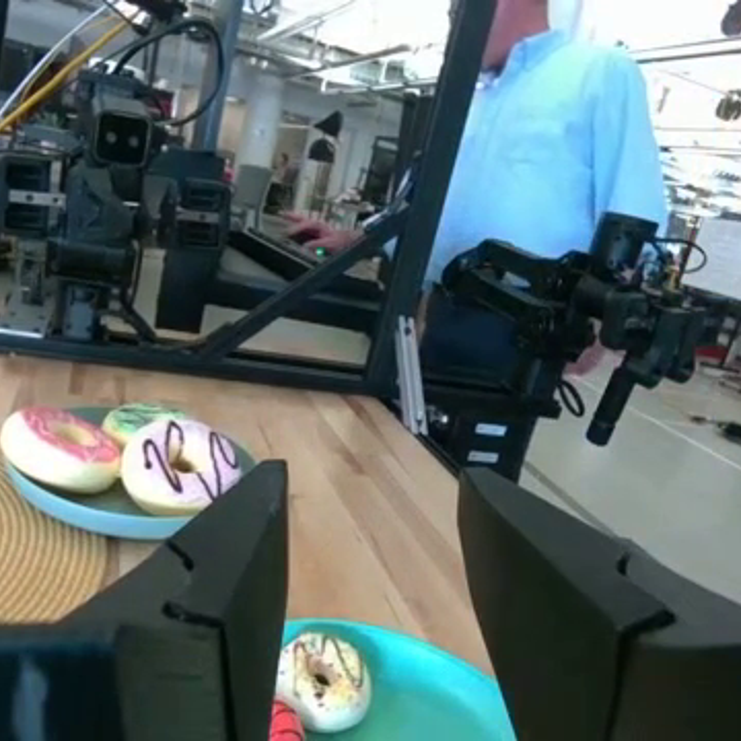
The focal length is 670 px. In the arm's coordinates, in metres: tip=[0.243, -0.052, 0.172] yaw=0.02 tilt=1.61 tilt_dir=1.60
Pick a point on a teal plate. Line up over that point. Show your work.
Teal plate: at (437, 700)
Spot straight below the gripper: below the image
Error right in the image ~ 0.071 m
Error up in the image ~ 0.118 m
Image right, in the arm's axes = (cos(yaw), sin(yaw)) = (cos(0.02), sin(0.02)) = (1.000, 0.020)
Image up, in the arm's axes = (-sin(yaw), cos(yaw)) = (-0.020, 1.000)
Move = error right * image right + error up * image up = 0.071 * (1.000, 0.020) + 0.118 * (-0.020, 1.000) = (0.069, 0.119) m
New position = tip + move = (0.243, -0.052) + (0.069, 0.119) = (0.312, 0.067) m
Length of the move = sqrt(0.069**2 + 0.119**2) = 0.138 m
Lined up already (within 0.02 m)? 0.138 >= 0.02, so no
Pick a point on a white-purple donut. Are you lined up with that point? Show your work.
White-purple donut: at (178, 462)
Spot straight below the gripper: below the image
Error right in the image ~ -0.067 m
Error up in the image ~ 0.267 m
Image right, in the arm's axes = (cos(yaw), sin(yaw)) = (cos(0.02), sin(0.02)) = (1.000, 0.020)
Image up, in the arm's axes = (-sin(yaw), cos(yaw)) = (-0.020, 1.000)
Move = error right * image right + error up * image up = -0.067 * (1.000, 0.020) + 0.267 * (-0.020, 1.000) = (-0.072, 0.266) m
New position = tip + move = (0.243, -0.052) + (-0.072, 0.266) = (0.171, 0.214) m
Length of the move = sqrt((-0.072)**2 + 0.266**2) = 0.276 m
Lined up (within 0.02 m)? 0.276 >= 0.02, so no
